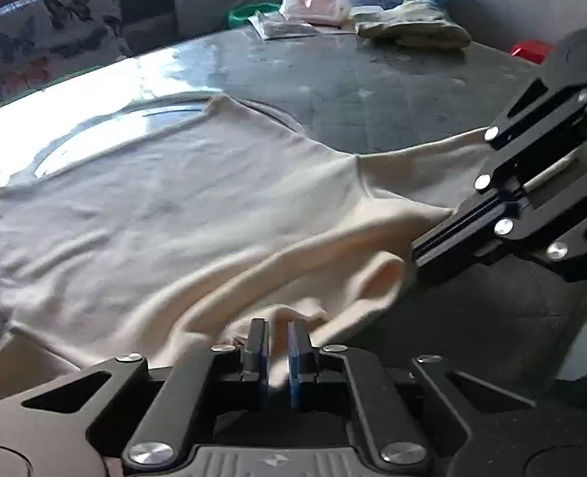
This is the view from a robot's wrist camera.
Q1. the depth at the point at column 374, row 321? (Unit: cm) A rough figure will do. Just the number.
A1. 23

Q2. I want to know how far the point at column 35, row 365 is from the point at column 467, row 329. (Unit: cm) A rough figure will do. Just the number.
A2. 24

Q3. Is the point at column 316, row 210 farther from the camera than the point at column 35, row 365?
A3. yes

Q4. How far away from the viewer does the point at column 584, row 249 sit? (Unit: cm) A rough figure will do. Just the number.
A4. 12

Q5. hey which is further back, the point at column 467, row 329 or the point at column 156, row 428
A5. point at column 467, row 329

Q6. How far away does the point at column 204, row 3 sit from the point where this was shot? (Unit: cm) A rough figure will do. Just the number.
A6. 186

